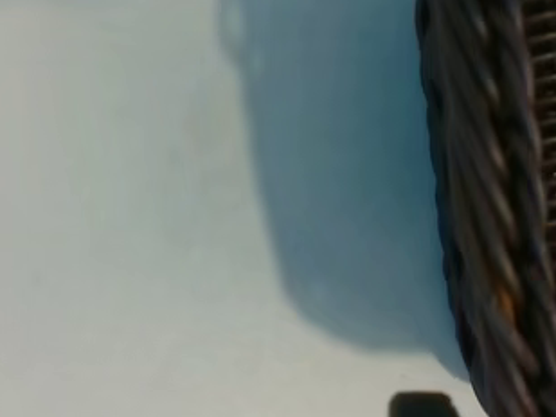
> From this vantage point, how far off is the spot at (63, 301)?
About 11.0 inches.
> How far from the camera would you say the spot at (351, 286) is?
About 11.8 inches.
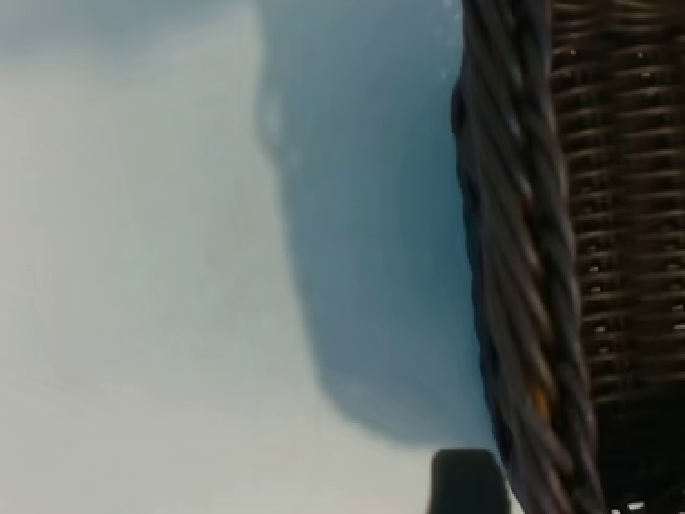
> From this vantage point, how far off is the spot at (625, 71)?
About 12.3 inches.
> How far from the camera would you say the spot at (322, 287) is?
About 11.8 inches.
